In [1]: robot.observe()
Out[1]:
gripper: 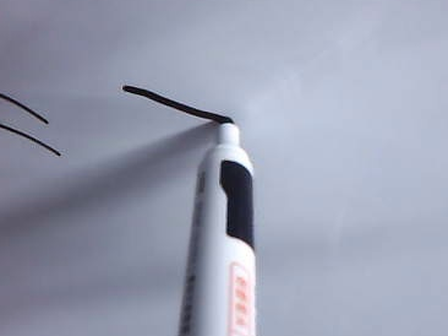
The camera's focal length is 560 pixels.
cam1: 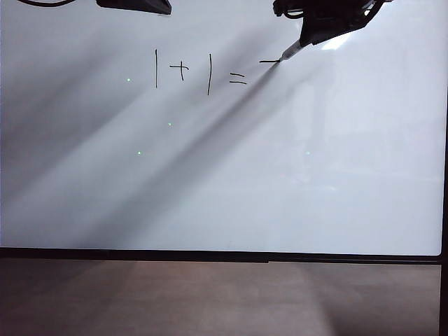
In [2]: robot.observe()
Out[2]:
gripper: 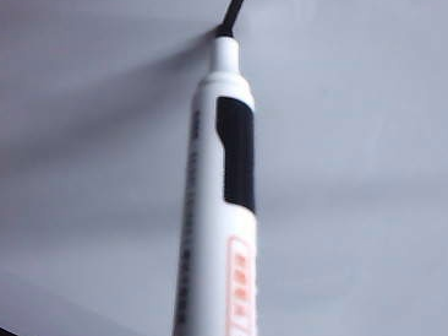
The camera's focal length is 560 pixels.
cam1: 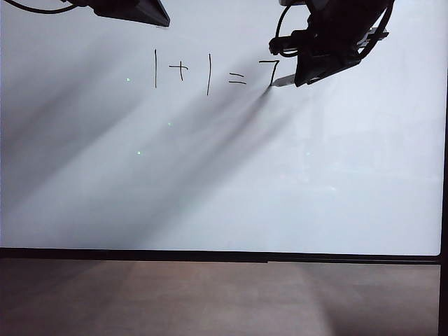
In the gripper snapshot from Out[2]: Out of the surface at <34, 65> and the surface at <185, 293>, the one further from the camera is the surface at <34, 65>.
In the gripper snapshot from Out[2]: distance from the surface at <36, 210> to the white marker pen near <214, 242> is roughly 17.2 centimetres
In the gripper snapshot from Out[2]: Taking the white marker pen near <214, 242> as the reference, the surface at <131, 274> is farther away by 16.1 centimetres.
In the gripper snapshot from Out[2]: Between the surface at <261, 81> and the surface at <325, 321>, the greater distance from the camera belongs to the surface at <325, 321>.
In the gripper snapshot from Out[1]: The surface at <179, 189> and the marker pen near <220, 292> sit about 9.2 centimetres from each other.
